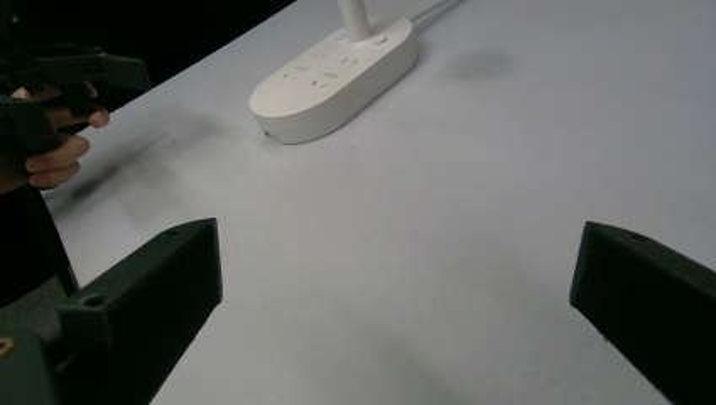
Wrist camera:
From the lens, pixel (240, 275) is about 9.2 inches away.
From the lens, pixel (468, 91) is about 11.7 inches away.
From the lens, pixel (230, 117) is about 15.4 inches away.
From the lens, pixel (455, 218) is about 8.4 inches away.
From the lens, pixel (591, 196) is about 7.7 inches away.
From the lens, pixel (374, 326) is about 7.2 inches away.
